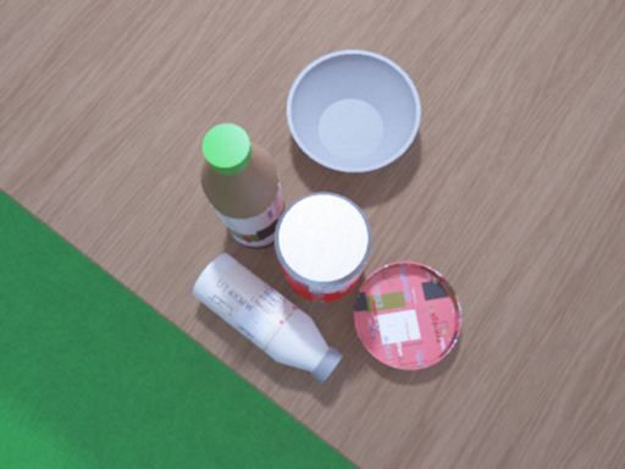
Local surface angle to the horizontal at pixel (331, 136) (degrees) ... 0°
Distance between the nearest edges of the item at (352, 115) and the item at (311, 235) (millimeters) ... 43 millimetres
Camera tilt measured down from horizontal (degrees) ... 76°
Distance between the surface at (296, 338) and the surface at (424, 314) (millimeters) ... 126 millimetres
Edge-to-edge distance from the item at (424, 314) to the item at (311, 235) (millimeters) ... 5 millimetres
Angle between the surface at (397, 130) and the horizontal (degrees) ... 54°
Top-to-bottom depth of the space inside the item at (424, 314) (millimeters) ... 15 millimetres
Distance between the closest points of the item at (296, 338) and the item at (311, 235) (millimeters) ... 11 millimetres
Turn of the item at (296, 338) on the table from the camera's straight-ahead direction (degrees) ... 50°
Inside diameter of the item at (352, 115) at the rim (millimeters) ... 117 millimetres
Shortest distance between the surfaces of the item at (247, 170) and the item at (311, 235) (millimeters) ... 10 millimetres
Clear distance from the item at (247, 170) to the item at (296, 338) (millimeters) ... 16 millimetres
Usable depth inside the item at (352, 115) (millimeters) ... 41 millimetres
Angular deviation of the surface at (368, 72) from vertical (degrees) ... 31°
